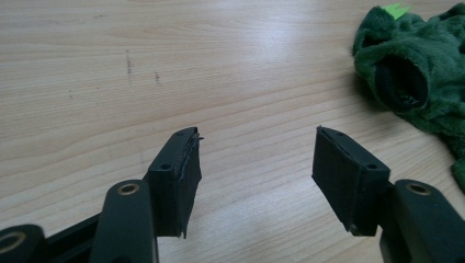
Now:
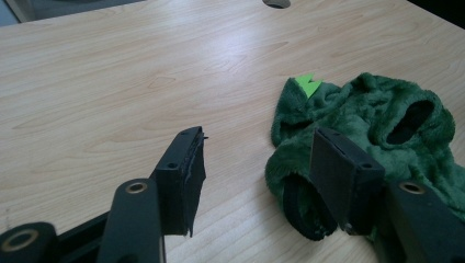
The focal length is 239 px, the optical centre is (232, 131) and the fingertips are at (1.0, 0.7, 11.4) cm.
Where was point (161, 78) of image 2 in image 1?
out of view
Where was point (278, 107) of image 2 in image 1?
[360, 27]
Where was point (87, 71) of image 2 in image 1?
out of view
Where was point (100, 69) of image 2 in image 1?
out of view
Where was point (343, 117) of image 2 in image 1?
[435, 31]
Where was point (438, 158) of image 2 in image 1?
out of view
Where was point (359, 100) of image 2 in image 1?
[453, 19]
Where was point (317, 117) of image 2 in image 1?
[402, 35]
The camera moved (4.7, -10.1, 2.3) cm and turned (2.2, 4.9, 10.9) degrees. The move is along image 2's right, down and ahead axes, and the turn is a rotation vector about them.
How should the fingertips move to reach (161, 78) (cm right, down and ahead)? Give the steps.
Same point in image 1: out of view, so can't triangulate
Estimated depth ≈ 27.4 cm
Right of the camera = (x - centre x) * depth / focal length = (161 - 232) * 27.4 / 239 = -8.1 cm
Down from the camera = (y - centre y) * depth / focal length = (78 - 131) * 27.4 / 239 = -6.1 cm
From the fingertips = (right, down, depth) - fingertips = (-8.1, -6.1, 27.4) - (1.0, 0.7, 11.4) = (-9.1, -6.8, 16.0) cm
Between the fingers? no
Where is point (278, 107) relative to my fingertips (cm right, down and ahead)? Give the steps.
Same point in image 1: (360, 27)
Lens distortion: small
With the camera's turn undone = (360, 27) rotated by (-2.2, -4.9, -10.9) degrees = (313, 22)
Disparity in y = 22 - 107 = -85 px
Pixels from centre = 22 - 131 = -109 px
Depth = (focal length * move down - pixels from centre * move ahead) / disparity = (239 * (-10.1) - (-109) * 2.3) / (-85) = (-2413.9 - (-250.7)) / (-85) = -2163.2 / (-85) = 25.4 cm
Right of the camera = (x - centre x) * depth / focal length = (278 - 232) * 25.4 / 239 = 4.9 cm
Down from the camera = (y - centre y) * depth / focal length = (107 - 131) * 25.4 / 239 = -2.6 cm
From the fingertips = (right, down, depth) - fingertips = (4.9, -2.6, 25.4) - (1.0, 0.7, 11.4) = (3.9, -3.3, 14.0) cm
Between the fingers? no
